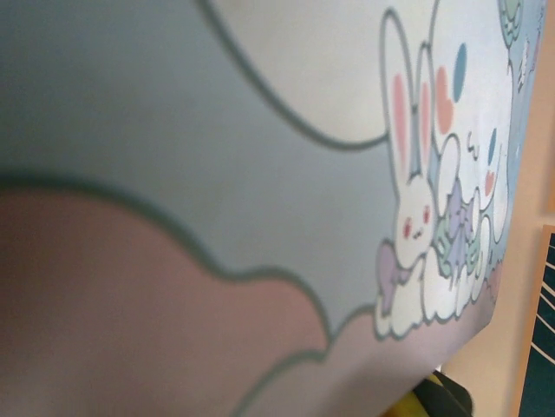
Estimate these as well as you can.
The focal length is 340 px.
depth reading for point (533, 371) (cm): 53.0
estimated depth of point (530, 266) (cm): 52.4
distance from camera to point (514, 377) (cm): 54.5
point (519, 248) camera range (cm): 53.1
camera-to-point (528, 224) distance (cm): 52.3
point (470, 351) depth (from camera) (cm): 58.0
